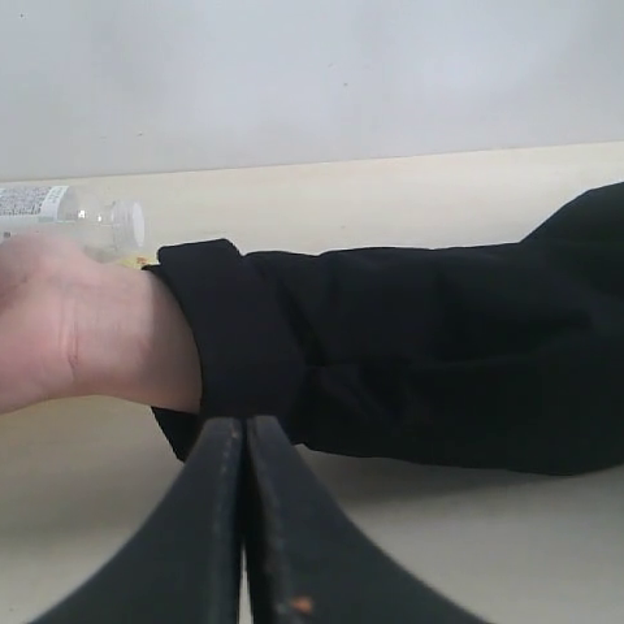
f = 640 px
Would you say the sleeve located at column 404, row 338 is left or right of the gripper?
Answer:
right
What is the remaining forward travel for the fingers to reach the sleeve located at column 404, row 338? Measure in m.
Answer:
around 0.153 m
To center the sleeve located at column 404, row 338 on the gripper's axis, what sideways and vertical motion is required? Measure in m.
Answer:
0.074 m right; 0.046 m down
